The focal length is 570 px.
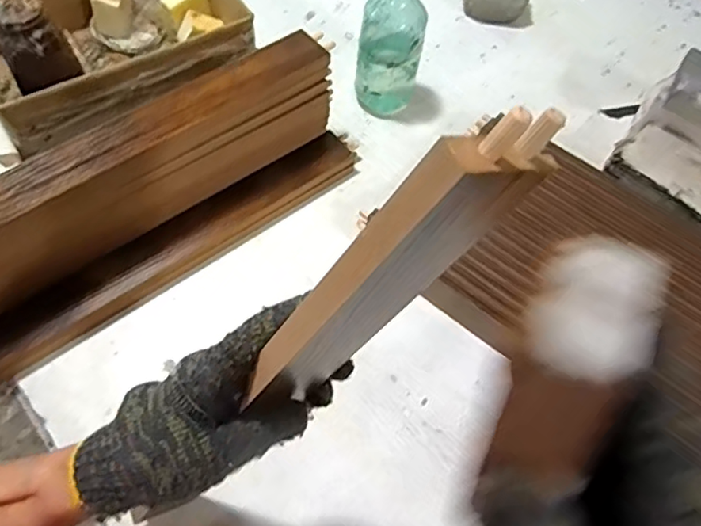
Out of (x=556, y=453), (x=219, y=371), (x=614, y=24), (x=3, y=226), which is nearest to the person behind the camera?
(x=556, y=453)

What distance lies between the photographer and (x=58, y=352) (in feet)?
1.932

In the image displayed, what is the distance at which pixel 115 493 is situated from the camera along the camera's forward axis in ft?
0.981

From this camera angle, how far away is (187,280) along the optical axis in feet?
2.116

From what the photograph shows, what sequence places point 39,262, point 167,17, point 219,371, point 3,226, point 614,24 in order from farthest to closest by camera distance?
point 614,24, point 167,17, point 39,262, point 3,226, point 219,371

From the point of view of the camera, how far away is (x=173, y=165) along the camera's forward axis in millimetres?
585

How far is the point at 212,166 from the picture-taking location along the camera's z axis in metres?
0.626

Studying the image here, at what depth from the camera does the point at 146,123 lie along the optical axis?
22.17 inches

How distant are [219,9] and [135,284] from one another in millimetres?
391

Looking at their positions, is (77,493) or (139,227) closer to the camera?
(77,493)

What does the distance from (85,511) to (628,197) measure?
640 mm

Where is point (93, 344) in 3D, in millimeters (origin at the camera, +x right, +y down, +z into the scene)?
(-272, 86, 603)

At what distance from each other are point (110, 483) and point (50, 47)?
53.6cm

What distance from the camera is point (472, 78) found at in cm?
83.7

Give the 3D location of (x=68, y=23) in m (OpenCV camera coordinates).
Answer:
(-0.406, -0.345, 0.802)

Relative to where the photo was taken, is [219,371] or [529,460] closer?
[529,460]

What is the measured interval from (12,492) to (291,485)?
10.98 inches

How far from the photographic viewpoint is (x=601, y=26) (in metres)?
0.931

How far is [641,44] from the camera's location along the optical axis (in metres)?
0.914

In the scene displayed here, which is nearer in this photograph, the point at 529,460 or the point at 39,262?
the point at 529,460

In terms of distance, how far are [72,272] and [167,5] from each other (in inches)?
15.32

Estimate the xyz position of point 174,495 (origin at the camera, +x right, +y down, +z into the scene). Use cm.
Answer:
(-9.1, 11.9, 29.7)

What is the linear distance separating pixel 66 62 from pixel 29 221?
0.787 ft
